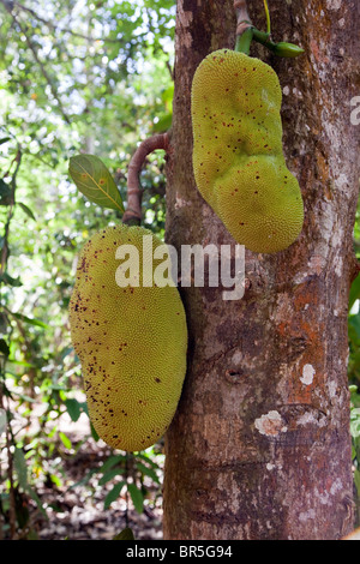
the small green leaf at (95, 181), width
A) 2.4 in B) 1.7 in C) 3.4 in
A) 2.4 in
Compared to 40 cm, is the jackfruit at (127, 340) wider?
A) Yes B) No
B) No
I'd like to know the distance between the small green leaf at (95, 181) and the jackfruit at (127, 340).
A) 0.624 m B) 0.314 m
B) 0.314 m
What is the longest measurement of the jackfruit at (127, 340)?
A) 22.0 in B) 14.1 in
B) 14.1 in
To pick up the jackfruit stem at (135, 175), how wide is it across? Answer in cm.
2.1 cm
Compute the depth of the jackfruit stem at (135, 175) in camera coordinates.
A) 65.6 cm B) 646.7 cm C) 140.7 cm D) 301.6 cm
C) 140.7 cm
